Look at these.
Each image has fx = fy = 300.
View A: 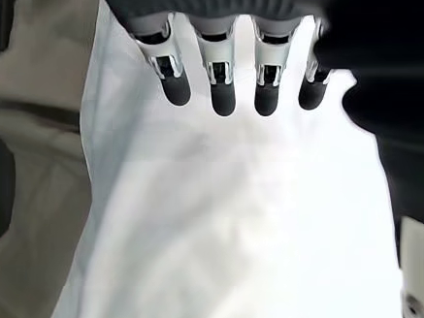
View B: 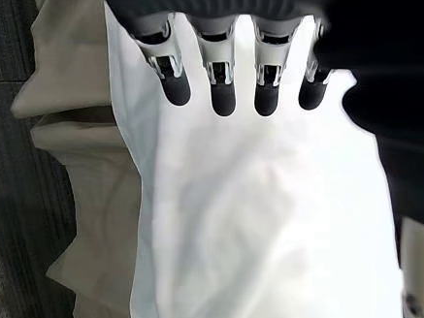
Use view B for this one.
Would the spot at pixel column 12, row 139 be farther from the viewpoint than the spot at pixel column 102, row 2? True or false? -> True.
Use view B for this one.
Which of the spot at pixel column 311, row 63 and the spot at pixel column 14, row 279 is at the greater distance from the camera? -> The spot at pixel column 14, row 279.
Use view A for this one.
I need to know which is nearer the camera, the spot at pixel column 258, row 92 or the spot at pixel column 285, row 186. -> The spot at pixel column 258, row 92.
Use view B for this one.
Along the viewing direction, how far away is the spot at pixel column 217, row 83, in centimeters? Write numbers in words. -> Fifteen centimetres.
